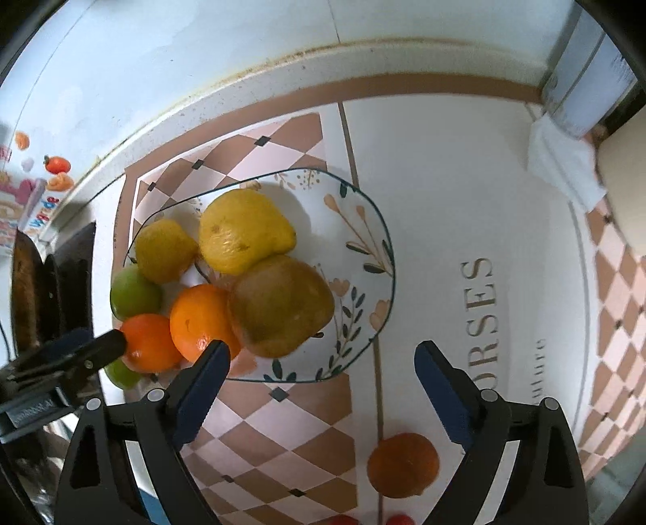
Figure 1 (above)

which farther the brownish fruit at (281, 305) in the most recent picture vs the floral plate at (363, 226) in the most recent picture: the floral plate
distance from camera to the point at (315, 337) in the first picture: 0.185 meters
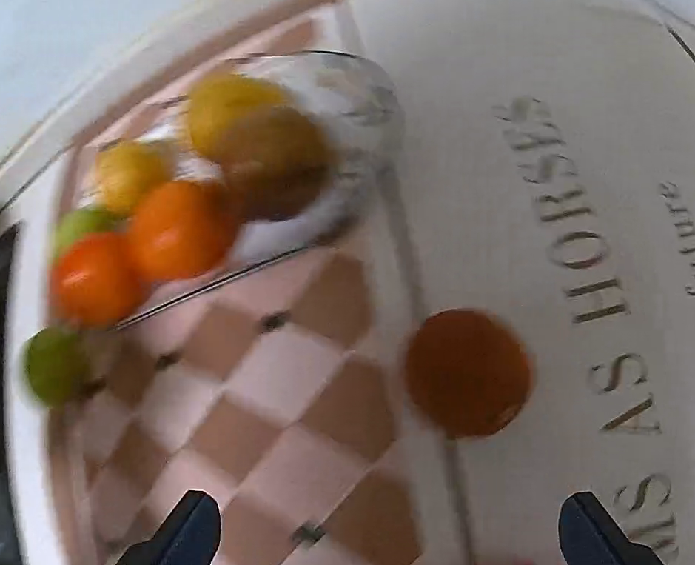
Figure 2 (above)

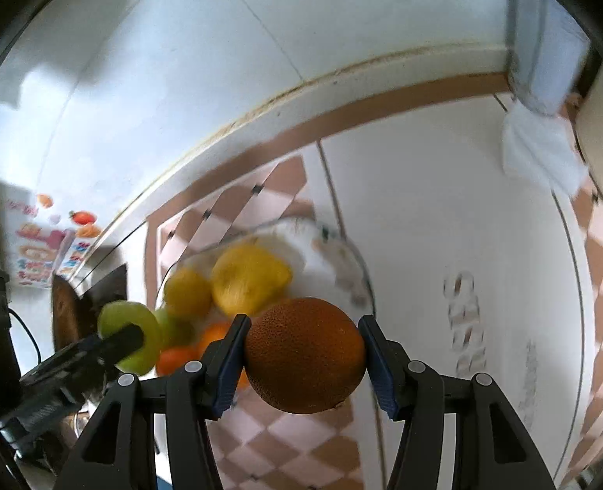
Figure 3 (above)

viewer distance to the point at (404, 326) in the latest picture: 0.180 meters
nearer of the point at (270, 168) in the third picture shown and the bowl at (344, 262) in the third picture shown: the bowl at (344, 262) in the third picture shown
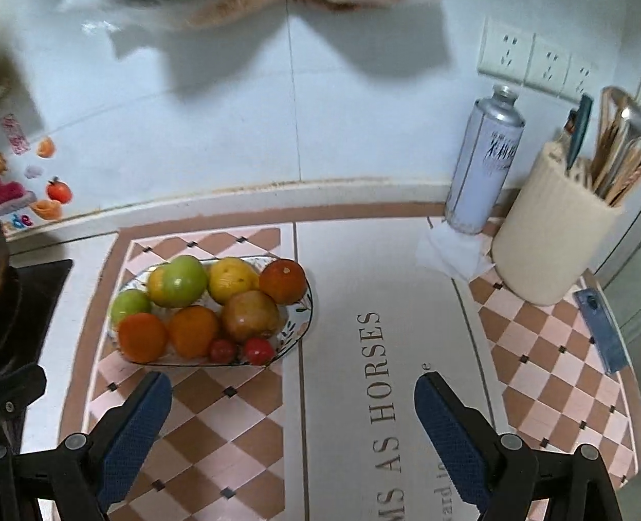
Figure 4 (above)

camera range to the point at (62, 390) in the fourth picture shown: 0.315 meters
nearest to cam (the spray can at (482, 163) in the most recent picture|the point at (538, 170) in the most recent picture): the point at (538, 170) in the most recent picture
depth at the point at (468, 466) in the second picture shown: 0.201 meters
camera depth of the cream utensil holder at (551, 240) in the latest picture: 0.341 meters
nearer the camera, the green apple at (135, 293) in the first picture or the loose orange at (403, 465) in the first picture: the loose orange
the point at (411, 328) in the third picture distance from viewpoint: 0.177 meters
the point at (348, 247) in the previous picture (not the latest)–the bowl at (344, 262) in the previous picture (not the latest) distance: 0.014 meters
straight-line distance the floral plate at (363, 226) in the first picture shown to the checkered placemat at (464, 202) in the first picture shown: 0.094 meters
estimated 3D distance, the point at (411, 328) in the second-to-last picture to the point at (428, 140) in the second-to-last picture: 0.179 meters
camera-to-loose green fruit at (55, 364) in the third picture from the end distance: 0.293 meters
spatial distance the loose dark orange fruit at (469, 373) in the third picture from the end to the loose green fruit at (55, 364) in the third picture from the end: 0.297 meters
